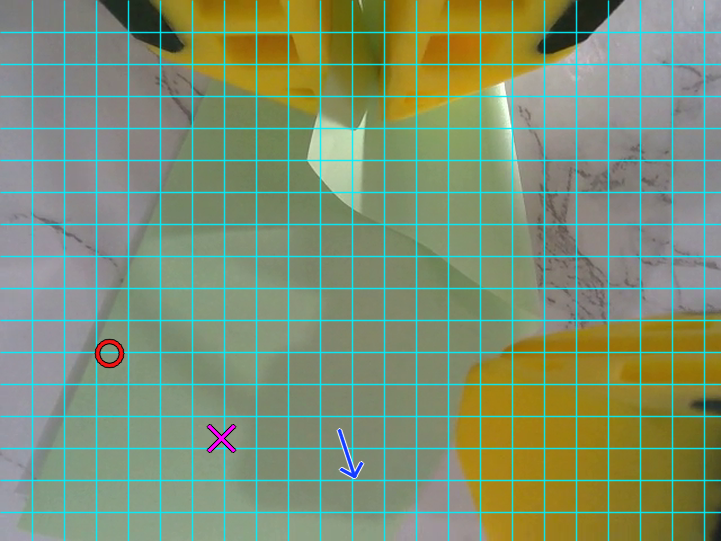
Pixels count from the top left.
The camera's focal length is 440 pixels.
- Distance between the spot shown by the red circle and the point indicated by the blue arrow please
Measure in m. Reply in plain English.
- Just about 0.074 metres.
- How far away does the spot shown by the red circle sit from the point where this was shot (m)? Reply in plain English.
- 0.104 metres or so.
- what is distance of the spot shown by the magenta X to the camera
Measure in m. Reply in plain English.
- Depth: 0.116 metres.
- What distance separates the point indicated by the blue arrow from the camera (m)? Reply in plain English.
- Maybe 0.128 metres.
